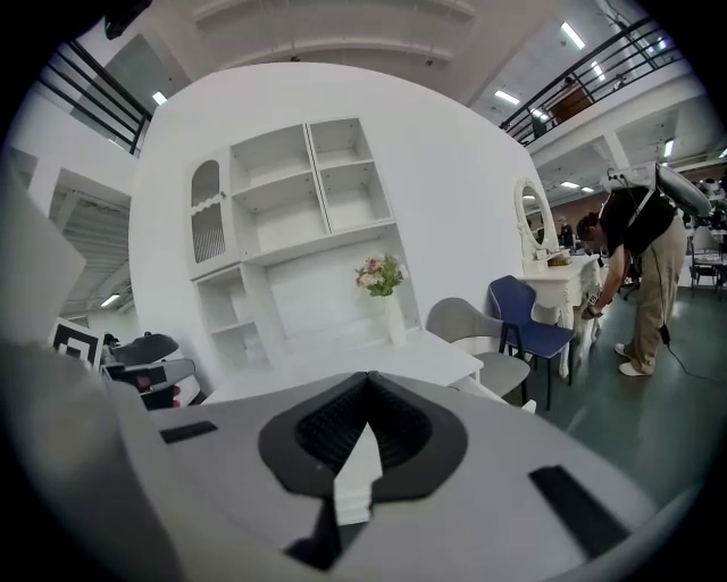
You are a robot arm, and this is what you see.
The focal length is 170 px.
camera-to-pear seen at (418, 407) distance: Not in view.
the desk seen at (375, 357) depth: 63.0 cm.
